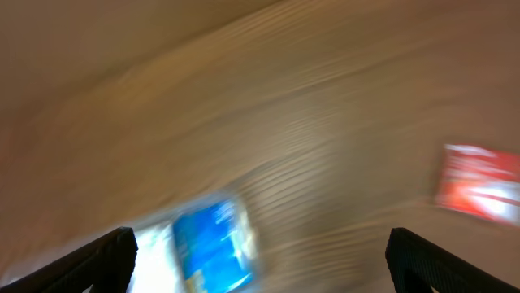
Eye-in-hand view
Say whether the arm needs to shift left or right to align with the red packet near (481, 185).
right

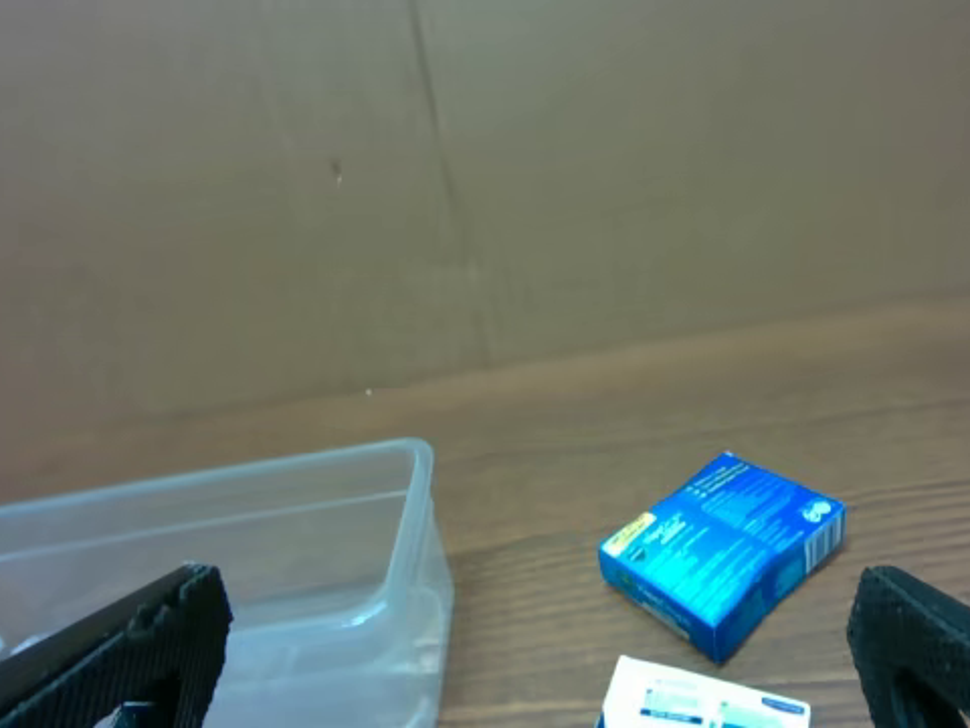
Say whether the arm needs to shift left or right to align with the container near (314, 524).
left

